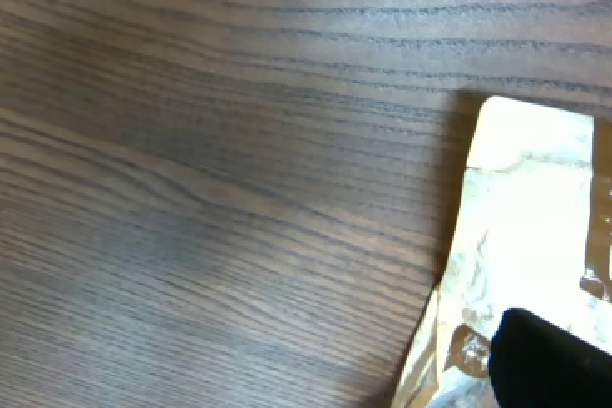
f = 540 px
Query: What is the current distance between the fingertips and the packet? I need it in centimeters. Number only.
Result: 16.5
